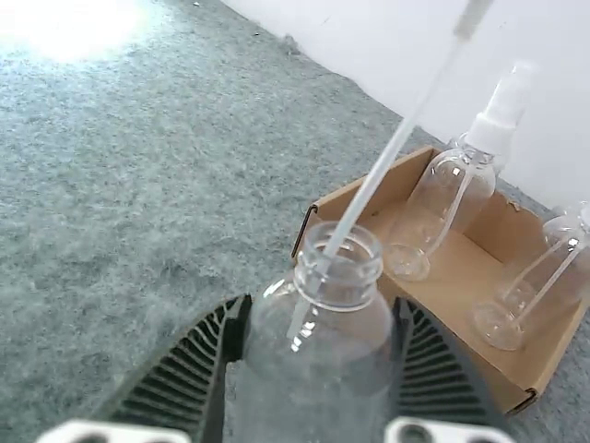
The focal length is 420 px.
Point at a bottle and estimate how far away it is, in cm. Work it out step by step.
Pixel: (316, 387)
Edges: (246, 332), (392, 332)
Size in pixels = 392 - 246 = 146 px
Physical size ~ 4.1 cm
Distance = focal length * physical size / size in pixels = 420 * 4.1 / 146 = 11.8 cm
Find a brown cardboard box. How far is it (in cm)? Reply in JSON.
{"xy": [504, 228], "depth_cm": 31.3}
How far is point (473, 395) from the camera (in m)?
0.086
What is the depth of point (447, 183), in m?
0.246
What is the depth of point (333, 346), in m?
0.110
